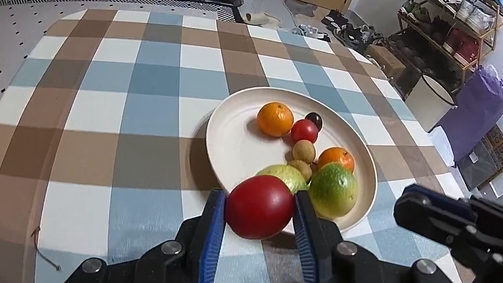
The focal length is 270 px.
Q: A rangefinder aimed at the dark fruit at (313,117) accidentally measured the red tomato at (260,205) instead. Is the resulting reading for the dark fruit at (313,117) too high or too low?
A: too low
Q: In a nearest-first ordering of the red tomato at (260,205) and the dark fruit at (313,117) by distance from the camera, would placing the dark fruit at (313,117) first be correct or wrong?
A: wrong
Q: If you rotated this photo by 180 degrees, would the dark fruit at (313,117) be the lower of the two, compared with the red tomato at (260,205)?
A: yes
